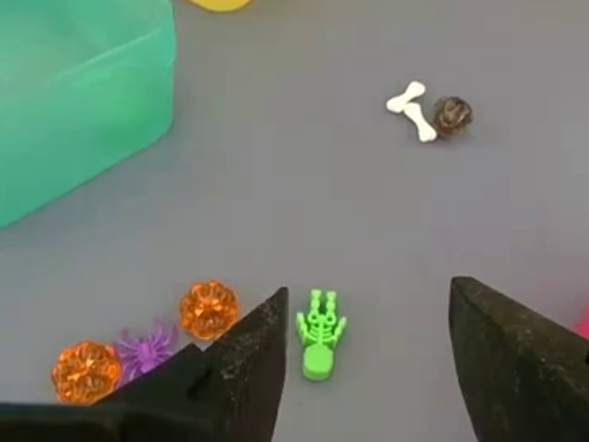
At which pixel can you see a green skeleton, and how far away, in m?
(320, 333), 0.204 m

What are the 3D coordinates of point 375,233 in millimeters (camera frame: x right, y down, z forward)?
(37, 5, 240)

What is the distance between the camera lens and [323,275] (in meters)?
0.228

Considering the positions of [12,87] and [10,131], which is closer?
[10,131]

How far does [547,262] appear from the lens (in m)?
0.237

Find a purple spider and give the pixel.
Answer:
(144, 349)

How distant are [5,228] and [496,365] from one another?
22.1 cm

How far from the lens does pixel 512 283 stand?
0.230 meters

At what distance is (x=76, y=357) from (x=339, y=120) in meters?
0.168

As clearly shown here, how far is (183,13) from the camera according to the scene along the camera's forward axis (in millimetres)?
318

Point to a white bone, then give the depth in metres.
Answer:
[409, 110], 0.277 metres

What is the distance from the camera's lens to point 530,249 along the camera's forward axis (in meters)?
0.239

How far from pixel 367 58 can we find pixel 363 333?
0.168 m

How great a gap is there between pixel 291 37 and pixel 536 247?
0.595 ft

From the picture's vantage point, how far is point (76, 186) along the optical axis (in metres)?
0.246

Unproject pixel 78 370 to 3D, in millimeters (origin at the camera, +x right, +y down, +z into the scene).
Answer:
(-78, 54, 192)

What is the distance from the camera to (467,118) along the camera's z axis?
10.52 inches

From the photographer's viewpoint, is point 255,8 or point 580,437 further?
point 255,8

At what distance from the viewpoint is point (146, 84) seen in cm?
22.9

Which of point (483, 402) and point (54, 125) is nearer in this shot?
point (483, 402)
